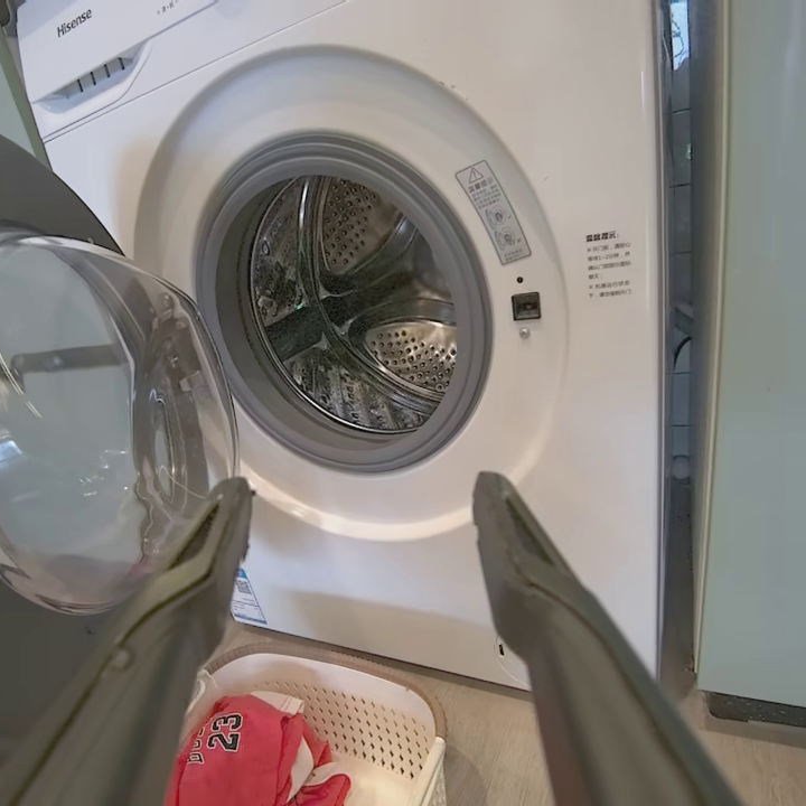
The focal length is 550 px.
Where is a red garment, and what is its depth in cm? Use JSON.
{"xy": [255, 748], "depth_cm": 51.4}
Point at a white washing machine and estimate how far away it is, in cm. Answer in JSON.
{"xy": [371, 163], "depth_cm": 45.3}
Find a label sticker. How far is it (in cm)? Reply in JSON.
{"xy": [475, 177], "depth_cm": 42.7}
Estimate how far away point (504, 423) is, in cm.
51.3
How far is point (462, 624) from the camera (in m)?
0.634
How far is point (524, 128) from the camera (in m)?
0.382
